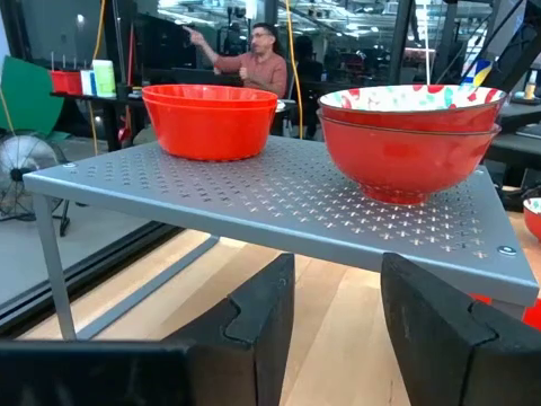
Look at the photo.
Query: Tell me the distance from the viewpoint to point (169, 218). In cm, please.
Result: Depth: 23.4 cm.
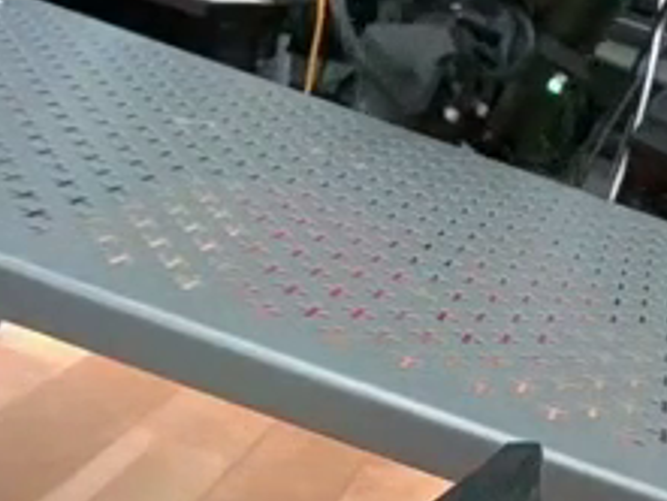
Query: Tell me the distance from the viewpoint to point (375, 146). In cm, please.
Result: Depth: 38.0 cm.
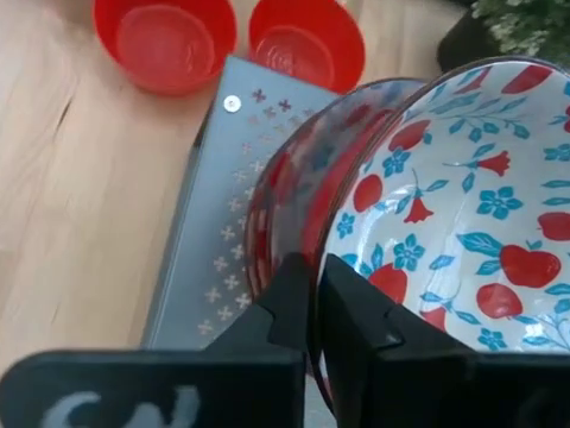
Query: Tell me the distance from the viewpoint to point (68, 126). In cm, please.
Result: Depth: 32.2 cm.
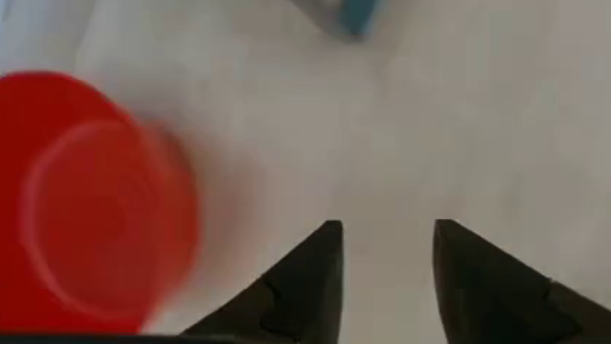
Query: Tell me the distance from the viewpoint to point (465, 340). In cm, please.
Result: Depth: 8.4 cm.
